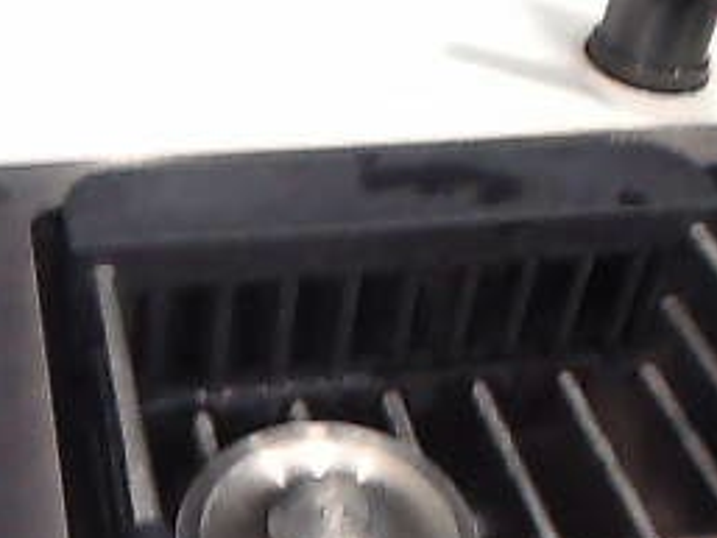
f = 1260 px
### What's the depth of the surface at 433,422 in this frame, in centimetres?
I'd estimate 43.0 cm.

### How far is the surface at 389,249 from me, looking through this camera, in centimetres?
Its depth is about 38.2 cm.

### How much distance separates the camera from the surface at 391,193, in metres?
Maybe 0.389 m.

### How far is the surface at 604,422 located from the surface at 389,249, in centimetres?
~11.0 cm

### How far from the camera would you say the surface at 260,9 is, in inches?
19.0 in from the camera.

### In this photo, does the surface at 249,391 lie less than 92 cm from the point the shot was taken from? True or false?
true

